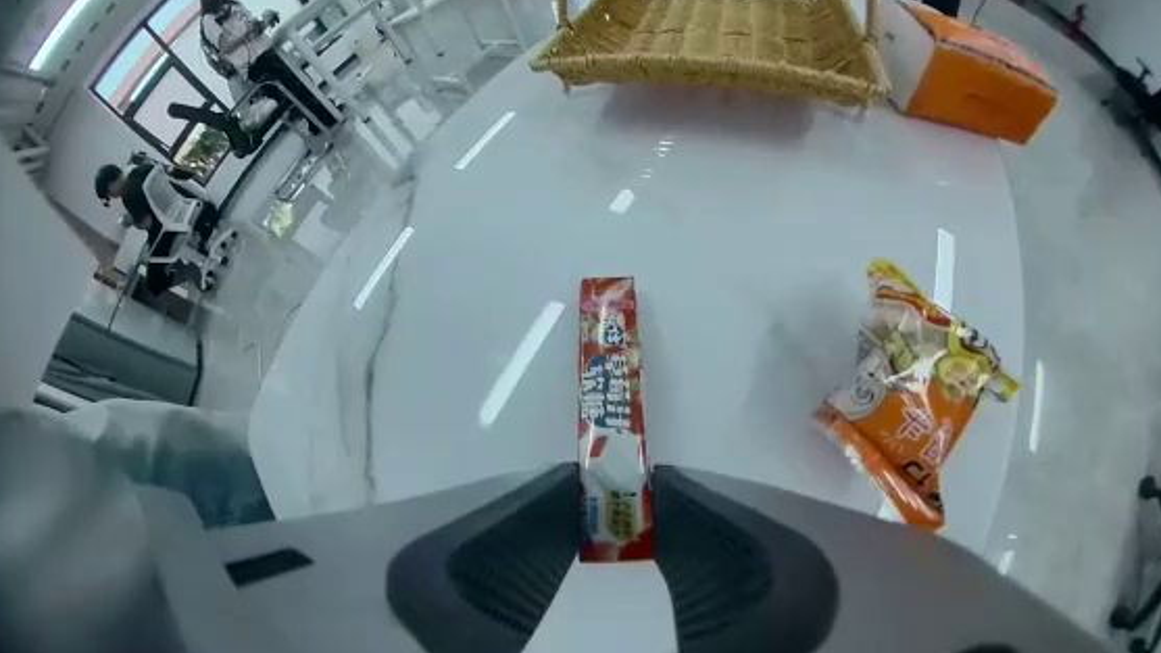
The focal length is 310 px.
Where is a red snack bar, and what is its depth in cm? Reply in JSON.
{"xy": [611, 374], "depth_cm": 11.6}
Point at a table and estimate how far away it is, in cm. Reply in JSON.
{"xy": [743, 207], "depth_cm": 16.7}
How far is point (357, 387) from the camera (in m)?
0.176
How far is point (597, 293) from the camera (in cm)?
12.7
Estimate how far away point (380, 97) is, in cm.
156.9
